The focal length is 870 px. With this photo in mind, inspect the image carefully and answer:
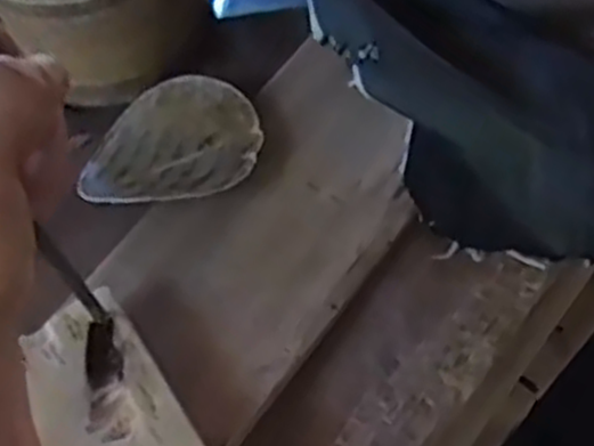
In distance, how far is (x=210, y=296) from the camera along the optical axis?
0.396 m

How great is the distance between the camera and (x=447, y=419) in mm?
371

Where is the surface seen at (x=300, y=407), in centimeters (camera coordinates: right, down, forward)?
(0.2, 8.1, 37.9)

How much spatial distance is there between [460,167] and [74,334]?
7.63 inches

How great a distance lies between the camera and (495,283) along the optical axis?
400 millimetres

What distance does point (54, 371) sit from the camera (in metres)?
0.370

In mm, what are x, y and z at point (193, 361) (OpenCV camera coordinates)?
(-44, 60, 382)

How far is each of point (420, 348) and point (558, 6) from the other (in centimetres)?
19.0

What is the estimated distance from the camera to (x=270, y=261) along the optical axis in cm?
40.7

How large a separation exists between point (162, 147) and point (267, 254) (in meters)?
0.088

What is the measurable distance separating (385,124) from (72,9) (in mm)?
158

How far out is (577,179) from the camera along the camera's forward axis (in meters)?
0.389

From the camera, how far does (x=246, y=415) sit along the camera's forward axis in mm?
371

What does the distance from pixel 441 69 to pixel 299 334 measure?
142mm

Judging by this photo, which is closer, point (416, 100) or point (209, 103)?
point (416, 100)

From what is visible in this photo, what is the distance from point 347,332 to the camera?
0.394 metres

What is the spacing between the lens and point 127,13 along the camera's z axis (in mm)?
440

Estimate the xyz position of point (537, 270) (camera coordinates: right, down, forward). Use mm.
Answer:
(112, 22, 397)

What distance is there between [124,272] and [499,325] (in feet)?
0.562
